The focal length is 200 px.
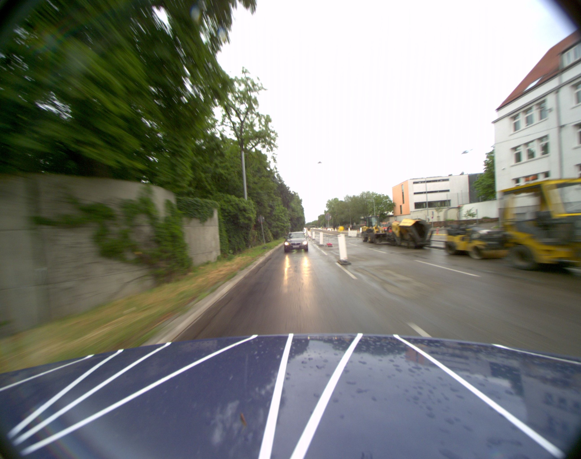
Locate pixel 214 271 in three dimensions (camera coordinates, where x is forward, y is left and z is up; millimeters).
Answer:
(8631, 3279, -1681)

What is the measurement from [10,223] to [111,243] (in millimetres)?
2086

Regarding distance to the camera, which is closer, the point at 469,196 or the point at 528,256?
the point at 528,256

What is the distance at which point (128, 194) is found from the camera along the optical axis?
22.1 ft

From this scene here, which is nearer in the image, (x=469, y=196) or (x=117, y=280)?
(x=117, y=280)

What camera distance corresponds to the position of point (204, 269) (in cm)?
1054

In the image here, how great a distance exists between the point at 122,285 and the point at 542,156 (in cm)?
3715

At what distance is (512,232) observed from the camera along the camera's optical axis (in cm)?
668

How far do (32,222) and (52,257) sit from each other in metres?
1.00

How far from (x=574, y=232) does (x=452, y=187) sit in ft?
218

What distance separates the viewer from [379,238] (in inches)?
723

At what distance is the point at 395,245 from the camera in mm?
15953

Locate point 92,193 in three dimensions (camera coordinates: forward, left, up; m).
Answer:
(6.06, 5.90, 1.12)

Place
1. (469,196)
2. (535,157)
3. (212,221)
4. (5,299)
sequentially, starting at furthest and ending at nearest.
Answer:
(469,196)
(535,157)
(212,221)
(5,299)

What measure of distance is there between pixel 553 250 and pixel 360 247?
399 inches

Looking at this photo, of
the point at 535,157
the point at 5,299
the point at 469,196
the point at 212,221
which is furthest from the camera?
the point at 469,196

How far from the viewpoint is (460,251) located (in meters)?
9.63

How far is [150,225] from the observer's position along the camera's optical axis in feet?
23.9

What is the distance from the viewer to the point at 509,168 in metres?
25.0

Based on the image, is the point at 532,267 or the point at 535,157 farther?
the point at 535,157

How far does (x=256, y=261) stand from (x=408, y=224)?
10.2m

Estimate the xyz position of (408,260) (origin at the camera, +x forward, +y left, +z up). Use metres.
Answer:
(9.41, -5.38, -1.34)

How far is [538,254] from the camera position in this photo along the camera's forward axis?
19.6 ft
